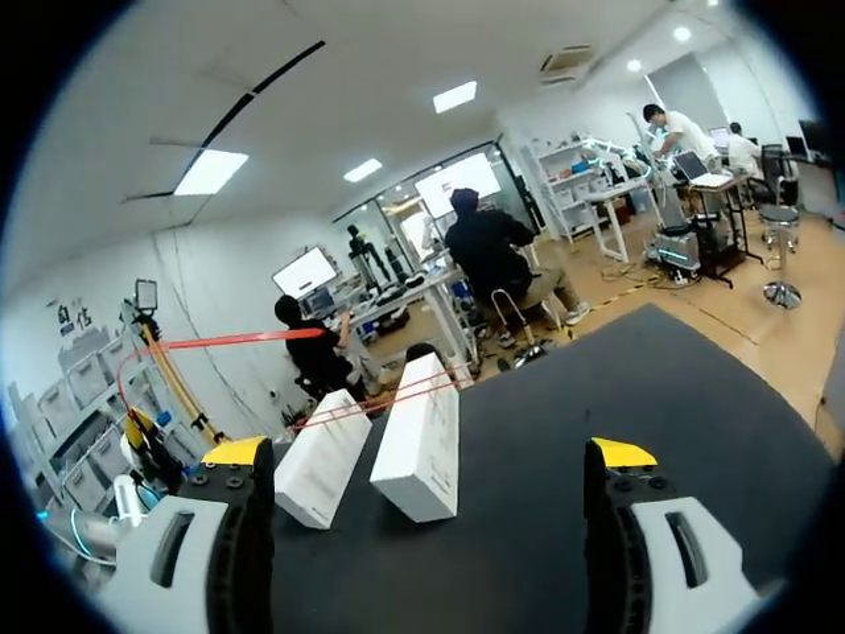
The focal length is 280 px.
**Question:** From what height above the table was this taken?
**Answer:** about 32 cm

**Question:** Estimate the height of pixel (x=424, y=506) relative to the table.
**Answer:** about 4 cm

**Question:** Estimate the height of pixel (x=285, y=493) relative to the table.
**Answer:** about 11 cm

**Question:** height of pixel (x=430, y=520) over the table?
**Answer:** about 0 cm

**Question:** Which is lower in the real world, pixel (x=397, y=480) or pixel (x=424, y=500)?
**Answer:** pixel (x=424, y=500)

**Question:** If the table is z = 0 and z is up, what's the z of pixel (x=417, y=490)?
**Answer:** about 8 cm

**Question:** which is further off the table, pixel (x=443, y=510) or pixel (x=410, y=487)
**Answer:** pixel (x=410, y=487)

